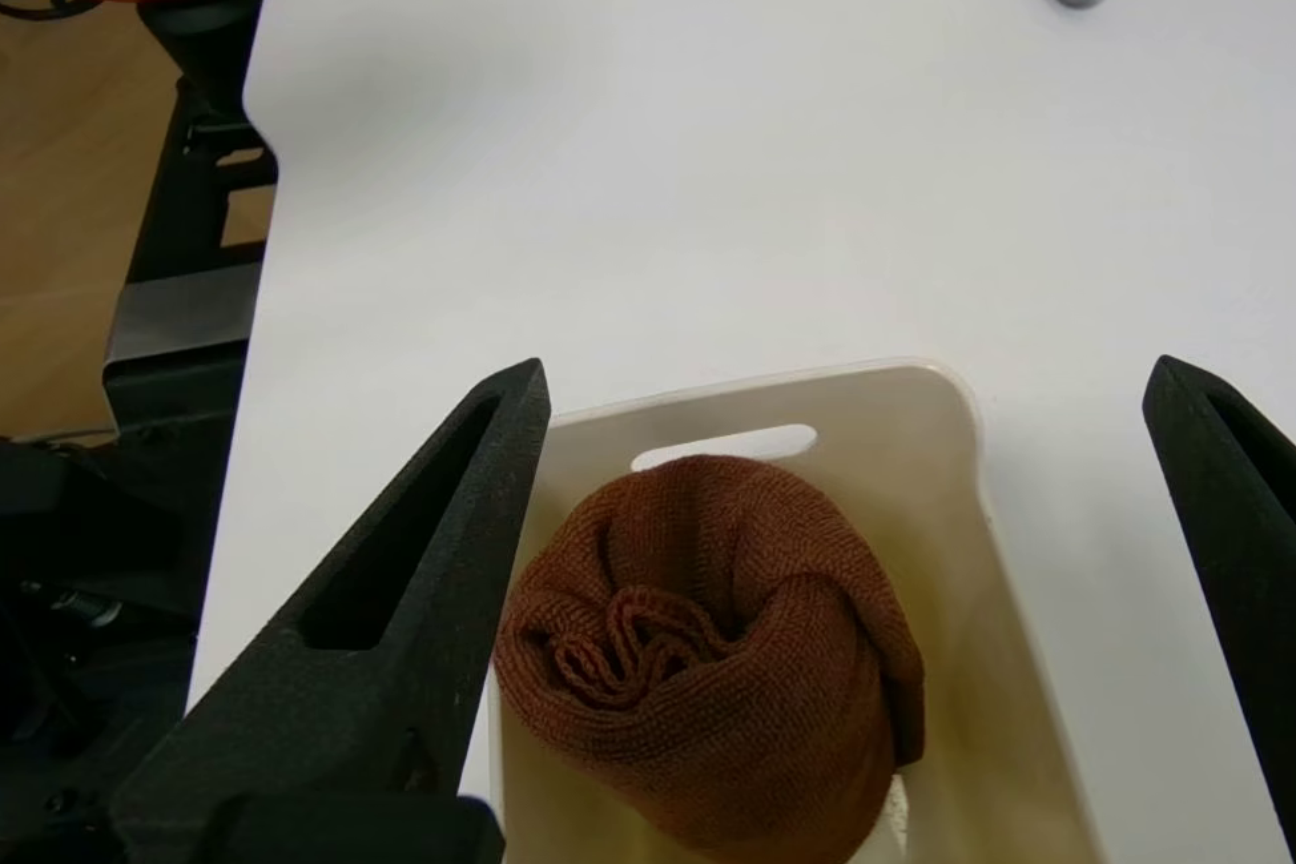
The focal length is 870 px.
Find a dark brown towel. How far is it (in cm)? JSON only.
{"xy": [712, 662], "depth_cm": 15.2}
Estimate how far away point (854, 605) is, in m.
0.158
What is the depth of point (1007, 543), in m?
0.285
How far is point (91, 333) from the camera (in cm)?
128.5
